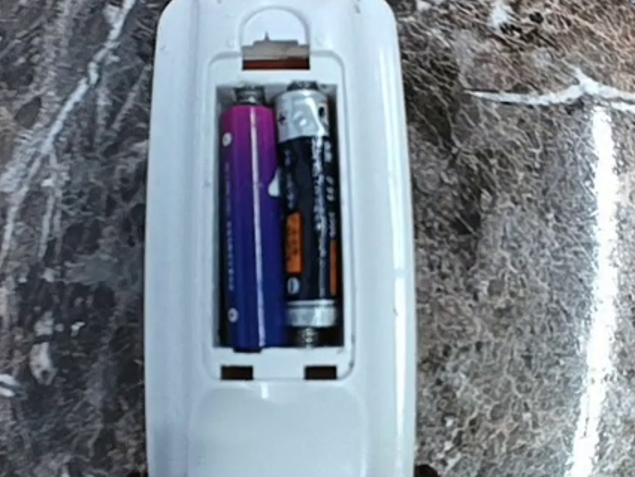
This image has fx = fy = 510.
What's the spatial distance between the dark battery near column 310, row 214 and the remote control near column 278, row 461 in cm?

4.2 centimetres

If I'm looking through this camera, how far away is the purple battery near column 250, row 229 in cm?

8.7 centimetres

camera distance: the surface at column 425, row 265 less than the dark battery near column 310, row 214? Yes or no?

No

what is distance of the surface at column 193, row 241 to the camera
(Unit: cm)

8.7 centimetres

